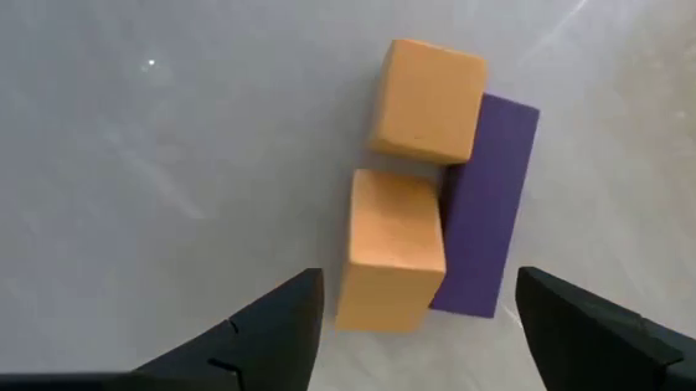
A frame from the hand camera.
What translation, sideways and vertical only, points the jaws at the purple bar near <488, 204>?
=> 0.8 in to the right, then 0.5 in up
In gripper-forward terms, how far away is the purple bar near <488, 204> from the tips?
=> about 1.3 in
